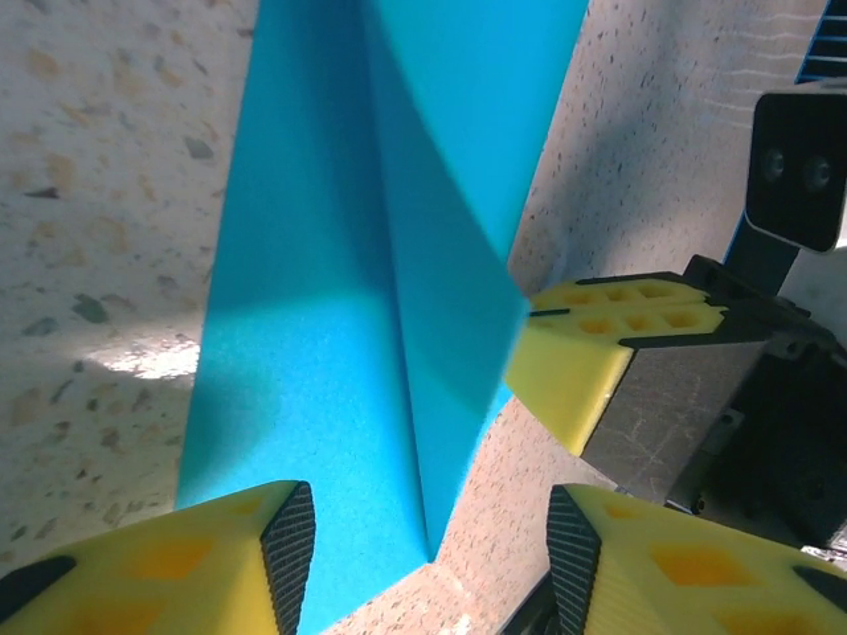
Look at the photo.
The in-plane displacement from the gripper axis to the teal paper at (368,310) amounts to 0.5 inches to the left and 0.9 inches up.
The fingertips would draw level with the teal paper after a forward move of 1.3 inches.
